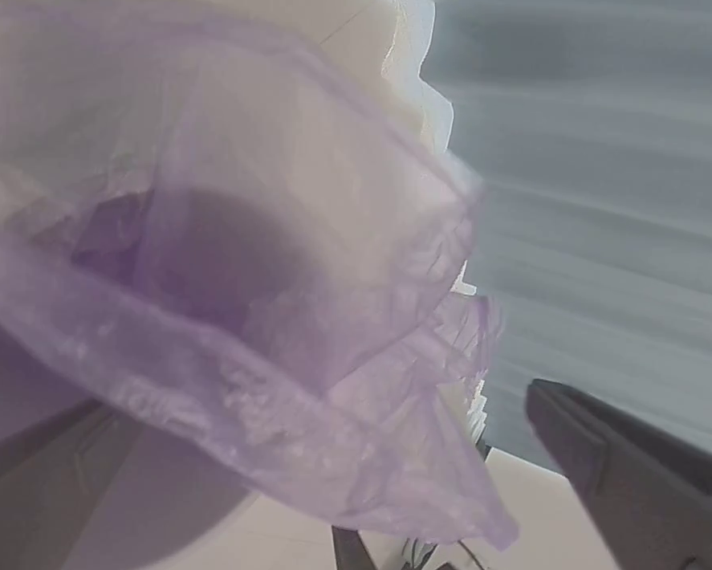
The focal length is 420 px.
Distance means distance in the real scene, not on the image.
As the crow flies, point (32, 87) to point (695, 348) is 121.8cm.
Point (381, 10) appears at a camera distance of 57.6cm.
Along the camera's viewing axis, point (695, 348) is 81.7cm out.
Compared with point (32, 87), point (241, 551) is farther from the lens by 50.0cm.
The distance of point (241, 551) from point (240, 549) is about 0.8cm.
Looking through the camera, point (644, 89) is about 45.3cm away.
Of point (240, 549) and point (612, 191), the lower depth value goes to point (612, 191).
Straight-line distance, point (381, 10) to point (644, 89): 41.6cm.
